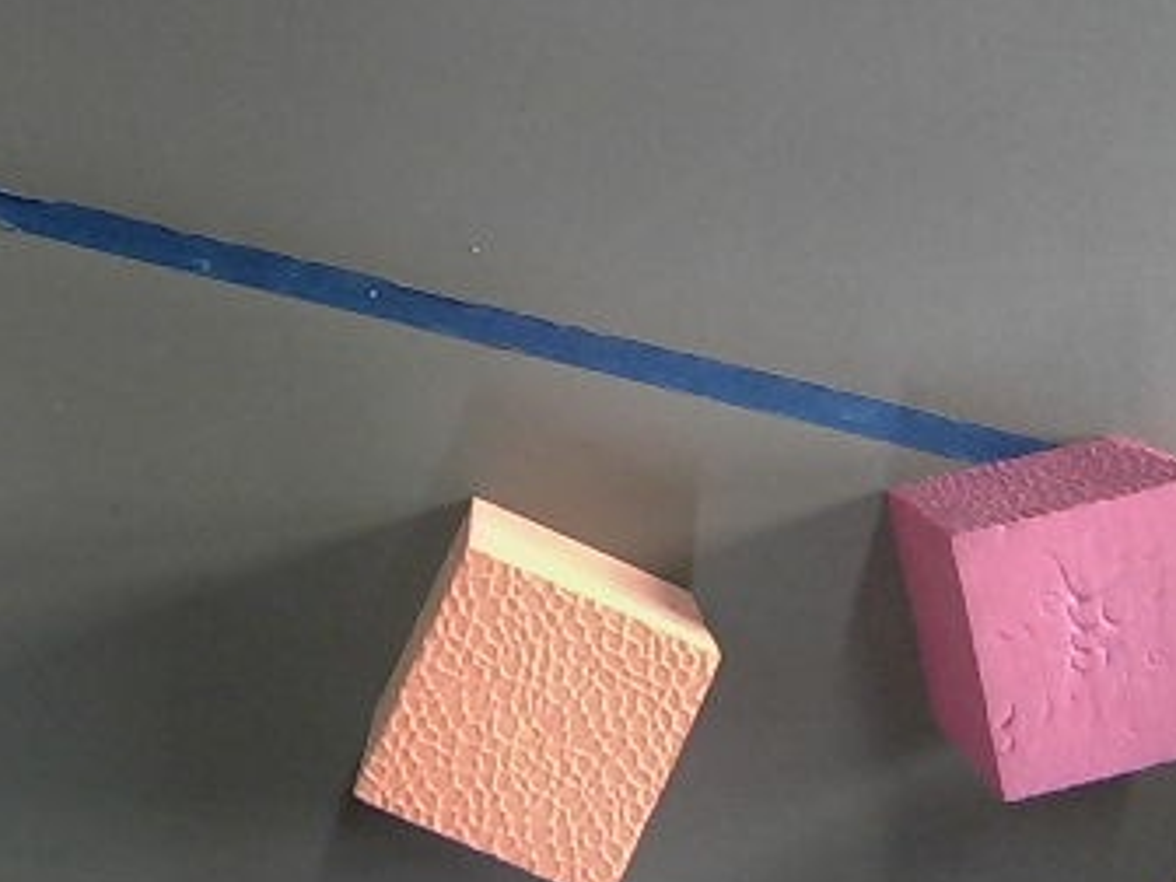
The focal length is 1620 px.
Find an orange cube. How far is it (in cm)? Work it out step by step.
Location: (554, 677)
Edges: (477, 847), (604, 559)
Span in pixels = √((604 - 477)² + (847 - 559)²) = 315 px
Physical span ≈ 7.0 cm
Distance = focal length · physical span / span in pixels = 1620 · 7.0 / 315 = 36.0 cm
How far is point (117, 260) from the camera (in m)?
0.395
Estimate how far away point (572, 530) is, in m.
0.404
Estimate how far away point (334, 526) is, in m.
0.401
